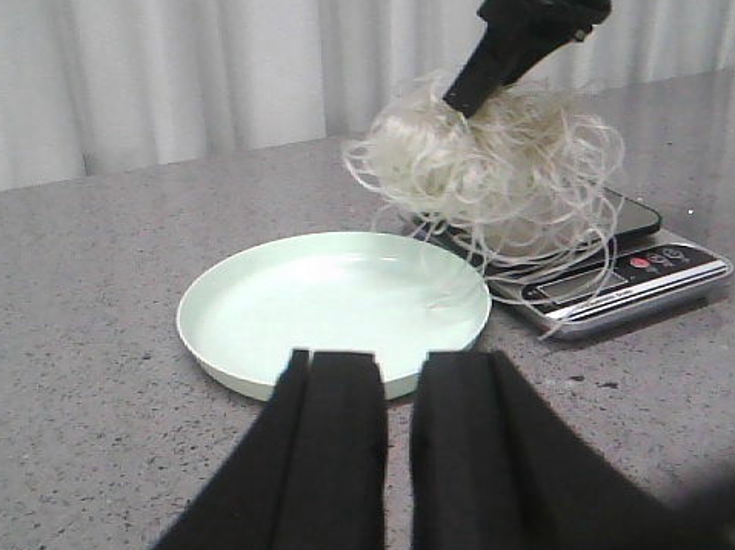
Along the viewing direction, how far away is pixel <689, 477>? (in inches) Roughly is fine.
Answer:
~13 in
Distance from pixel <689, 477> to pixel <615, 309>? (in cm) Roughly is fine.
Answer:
~12 cm
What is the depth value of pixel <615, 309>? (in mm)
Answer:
~432 mm
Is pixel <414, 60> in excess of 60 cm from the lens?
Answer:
yes
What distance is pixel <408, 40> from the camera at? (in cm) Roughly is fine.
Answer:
~83 cm
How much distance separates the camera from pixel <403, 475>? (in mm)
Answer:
~347 mm
